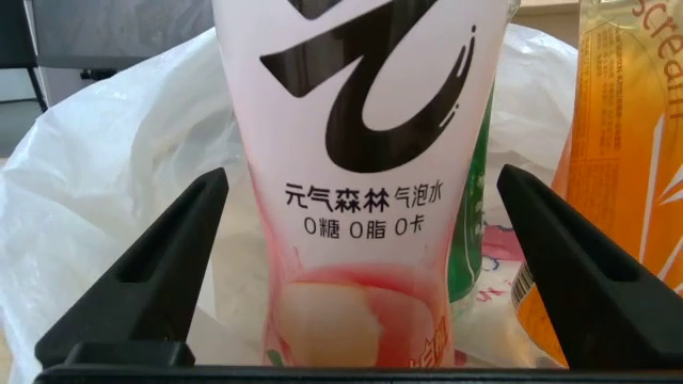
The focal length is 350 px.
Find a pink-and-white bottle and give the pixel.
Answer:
(358, 160)

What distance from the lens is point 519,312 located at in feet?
0.482

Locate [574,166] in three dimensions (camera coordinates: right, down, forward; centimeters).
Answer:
(7.9, -0.9, 11.9)

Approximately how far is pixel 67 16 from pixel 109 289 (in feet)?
2.000

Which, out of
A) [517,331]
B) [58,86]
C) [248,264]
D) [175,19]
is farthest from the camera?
[58,86]

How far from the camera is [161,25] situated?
1.499 feet

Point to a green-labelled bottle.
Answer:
(476, 213)

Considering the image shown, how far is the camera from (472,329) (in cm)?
15.6

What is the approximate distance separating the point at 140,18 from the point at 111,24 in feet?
0.163

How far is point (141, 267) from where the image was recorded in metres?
0.077

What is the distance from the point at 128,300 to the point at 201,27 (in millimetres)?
461

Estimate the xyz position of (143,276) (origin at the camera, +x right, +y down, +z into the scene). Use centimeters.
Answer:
(-4.4, 1.8, 7.7)

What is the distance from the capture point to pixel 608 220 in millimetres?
112

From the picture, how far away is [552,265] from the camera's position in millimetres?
91

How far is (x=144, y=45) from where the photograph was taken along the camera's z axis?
47.0 cm

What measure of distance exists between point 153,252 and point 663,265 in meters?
0.143

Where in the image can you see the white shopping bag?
(96, 235)

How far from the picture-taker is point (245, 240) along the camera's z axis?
0.636 feet

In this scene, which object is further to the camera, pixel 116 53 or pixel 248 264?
pixel 116 53

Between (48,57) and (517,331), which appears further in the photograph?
(48,57)
